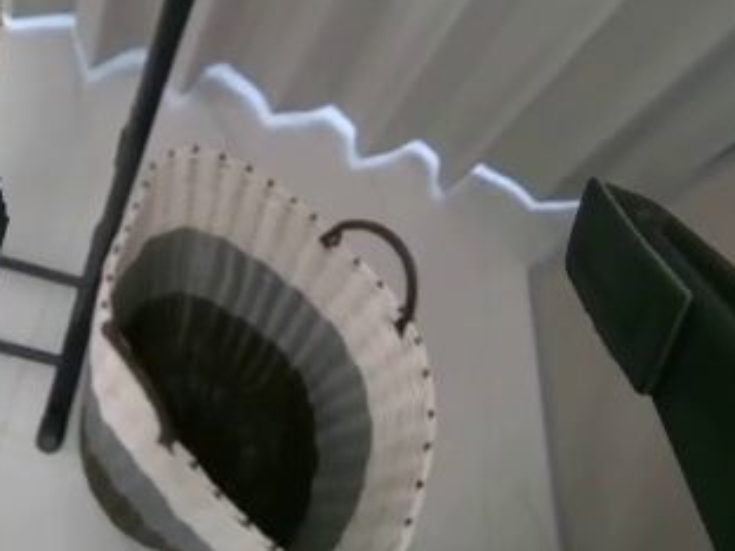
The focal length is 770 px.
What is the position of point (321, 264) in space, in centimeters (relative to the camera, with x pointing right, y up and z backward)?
(-6.1, 1.5, -97.6)

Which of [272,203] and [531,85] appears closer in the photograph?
[272,203]

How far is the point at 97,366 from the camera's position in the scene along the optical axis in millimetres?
802

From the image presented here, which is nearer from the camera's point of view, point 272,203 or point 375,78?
point 272,203

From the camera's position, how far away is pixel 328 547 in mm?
948

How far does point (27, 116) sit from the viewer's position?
1.32 metres

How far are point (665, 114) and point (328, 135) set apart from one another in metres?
0.66

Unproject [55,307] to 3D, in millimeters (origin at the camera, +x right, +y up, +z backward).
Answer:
(-506, -53, -1190)

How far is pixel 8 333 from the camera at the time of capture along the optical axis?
1.14 m

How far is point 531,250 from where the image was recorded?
1.72 meters

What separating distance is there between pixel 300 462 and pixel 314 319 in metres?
0.22

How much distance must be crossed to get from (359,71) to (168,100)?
382mm

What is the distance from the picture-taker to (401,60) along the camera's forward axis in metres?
1.46

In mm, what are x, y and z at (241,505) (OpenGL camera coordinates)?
(-179, -321, -1086)

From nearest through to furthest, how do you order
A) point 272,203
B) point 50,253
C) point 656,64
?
point 272,203 < point 50,253 < point 656,64

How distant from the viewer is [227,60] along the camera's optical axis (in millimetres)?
1493

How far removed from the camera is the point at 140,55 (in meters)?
1.46

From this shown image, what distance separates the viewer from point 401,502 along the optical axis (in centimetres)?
86.1

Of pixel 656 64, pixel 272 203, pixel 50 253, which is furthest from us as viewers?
pixel 656 64

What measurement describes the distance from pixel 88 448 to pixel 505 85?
0.99 metres

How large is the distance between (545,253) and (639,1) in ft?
1.84

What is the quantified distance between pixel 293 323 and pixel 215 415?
0.641ft

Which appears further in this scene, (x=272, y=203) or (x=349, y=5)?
(x=349, y=5)
